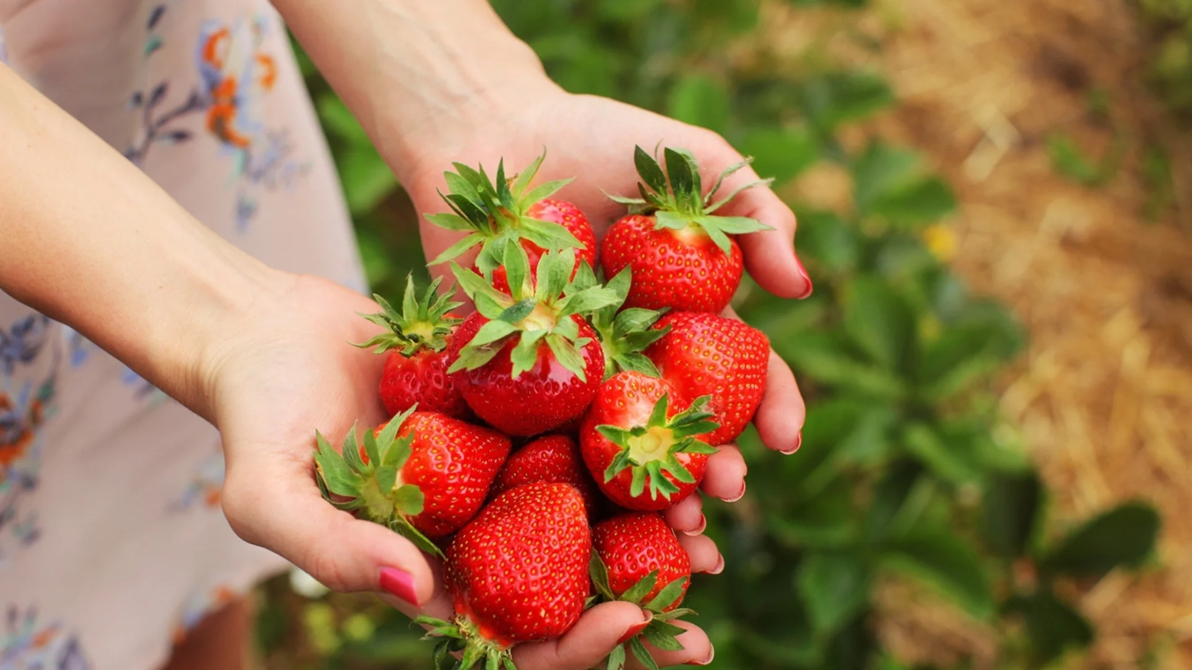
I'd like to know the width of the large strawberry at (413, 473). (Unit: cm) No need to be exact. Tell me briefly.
About 4cm across.
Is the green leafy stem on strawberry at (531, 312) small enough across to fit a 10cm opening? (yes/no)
yes
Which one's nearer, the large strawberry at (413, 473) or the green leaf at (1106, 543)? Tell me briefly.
Should be the large strawberry.
